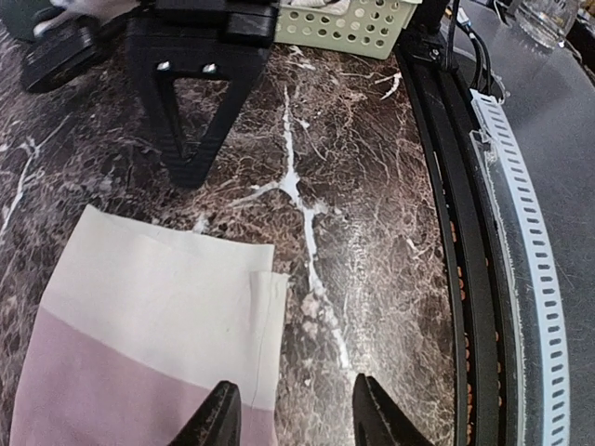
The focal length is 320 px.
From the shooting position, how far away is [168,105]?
141mm

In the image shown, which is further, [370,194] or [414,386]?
[370,194]

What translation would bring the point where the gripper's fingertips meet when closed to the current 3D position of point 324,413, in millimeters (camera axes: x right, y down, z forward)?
(18, 53, 66)

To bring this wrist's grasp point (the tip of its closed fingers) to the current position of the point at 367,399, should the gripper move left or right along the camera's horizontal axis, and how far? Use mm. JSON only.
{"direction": "right", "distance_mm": 18}

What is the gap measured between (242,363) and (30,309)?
14.7cm

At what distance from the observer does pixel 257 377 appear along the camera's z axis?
16.4cm

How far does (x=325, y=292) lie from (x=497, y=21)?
2.001 feet

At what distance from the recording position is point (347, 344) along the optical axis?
17.7cm

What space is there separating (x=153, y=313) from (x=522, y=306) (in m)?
0.259

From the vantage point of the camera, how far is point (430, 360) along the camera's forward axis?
17.7 cm

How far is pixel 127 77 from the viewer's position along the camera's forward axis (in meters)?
0.248

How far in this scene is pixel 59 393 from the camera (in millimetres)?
139

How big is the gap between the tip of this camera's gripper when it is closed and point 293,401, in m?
0.082

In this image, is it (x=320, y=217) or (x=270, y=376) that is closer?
(x=270, y=376)

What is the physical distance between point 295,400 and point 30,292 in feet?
0.609

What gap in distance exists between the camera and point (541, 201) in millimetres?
243

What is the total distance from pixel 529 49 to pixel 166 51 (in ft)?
2.007

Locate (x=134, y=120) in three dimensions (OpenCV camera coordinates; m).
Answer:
(-0.125, -0.084, 0.228)

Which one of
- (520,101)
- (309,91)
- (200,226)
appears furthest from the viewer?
(520,101)

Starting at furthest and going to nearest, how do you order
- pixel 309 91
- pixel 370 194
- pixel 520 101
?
1. pixel 520 101
2. pixel 309 91
3. pixel 370 194

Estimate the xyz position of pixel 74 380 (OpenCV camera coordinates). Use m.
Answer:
(-0.128, 0.093, 0.145)

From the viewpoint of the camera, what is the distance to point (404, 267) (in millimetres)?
202

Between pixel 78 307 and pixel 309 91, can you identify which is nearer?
pixel 78 307

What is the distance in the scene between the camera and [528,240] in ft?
0.725

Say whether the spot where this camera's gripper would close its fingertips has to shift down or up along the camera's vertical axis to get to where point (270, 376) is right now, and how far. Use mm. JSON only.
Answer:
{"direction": "down", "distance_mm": 31}

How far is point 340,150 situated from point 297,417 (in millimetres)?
185

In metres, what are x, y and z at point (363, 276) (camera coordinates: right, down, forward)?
(0.046, 0.033, 0.196)
